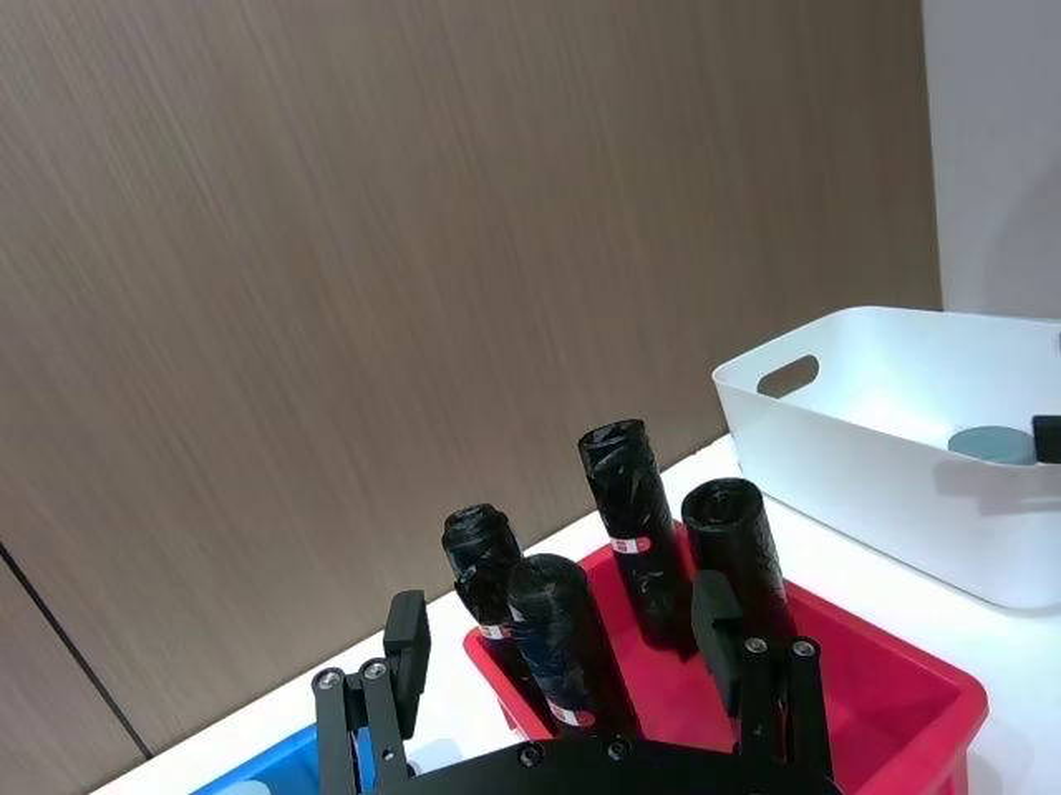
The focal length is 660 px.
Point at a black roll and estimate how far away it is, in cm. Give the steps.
Position in the image: (557, 628)
Edge pixels: (530, 665), (606, 637)
Span in pixels = sqrt((606 - 530)^2 + (665 - 637)^2) = 81 px
True span: about 3.8 cm
Depth = focal length * true span / span in pixels = 660 * 3.8 / 81 = 31.0 cm
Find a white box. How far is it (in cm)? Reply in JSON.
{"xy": [849, 448], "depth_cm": 45.9}
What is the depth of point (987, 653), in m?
0.386
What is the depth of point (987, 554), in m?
0.392
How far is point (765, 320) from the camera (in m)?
0.727
